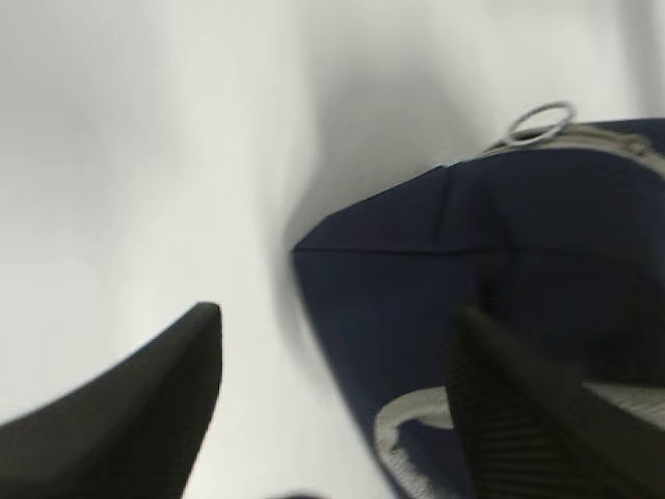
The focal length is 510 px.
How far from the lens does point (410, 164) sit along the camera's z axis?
379 millimetres

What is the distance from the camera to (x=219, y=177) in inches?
12.25

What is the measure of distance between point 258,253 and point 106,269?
3.45 inches

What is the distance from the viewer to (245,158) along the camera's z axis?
0.318 metres

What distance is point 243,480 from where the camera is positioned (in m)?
0.328

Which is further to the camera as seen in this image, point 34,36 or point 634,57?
point 634,57

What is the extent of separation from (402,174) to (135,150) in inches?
7.24

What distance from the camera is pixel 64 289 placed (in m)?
0.279

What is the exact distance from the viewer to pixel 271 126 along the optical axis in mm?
326

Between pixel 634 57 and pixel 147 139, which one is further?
pixel 634 57

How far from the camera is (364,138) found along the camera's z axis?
1.183 feet

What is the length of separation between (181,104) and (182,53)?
0.097 ft

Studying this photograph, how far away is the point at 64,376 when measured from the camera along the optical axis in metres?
0.281

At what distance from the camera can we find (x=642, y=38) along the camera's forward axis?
0.502m

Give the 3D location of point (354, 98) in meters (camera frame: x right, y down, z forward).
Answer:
(0.015, -0.094, 0.356)

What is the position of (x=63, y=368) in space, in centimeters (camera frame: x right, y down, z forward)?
(-14.6, 7.4, 28.1)

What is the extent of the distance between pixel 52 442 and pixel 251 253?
0.846 ft

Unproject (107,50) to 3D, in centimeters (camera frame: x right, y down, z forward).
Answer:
(-12.4, -10.0, 28.4)

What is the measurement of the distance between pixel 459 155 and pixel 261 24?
0.178 metres

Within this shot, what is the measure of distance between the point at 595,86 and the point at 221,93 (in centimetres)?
35.0

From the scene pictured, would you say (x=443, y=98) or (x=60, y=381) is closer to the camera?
(x=60, y=381)
